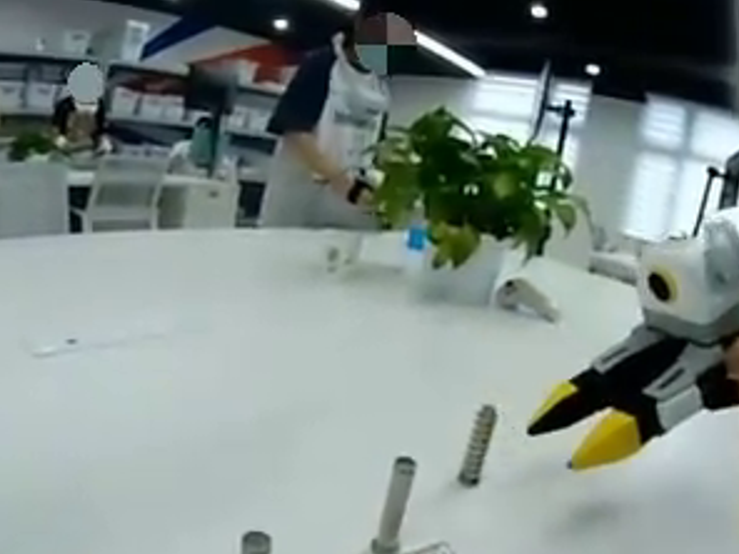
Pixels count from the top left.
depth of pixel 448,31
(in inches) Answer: 192.1 inches
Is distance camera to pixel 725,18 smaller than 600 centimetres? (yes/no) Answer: Yes
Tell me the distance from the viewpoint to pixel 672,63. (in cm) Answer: 387.9 centimetres
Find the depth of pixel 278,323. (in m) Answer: 0.626 metres
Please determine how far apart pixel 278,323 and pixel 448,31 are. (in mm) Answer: 5034 millimetres
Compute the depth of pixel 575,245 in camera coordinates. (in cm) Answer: 414.4 centimetres
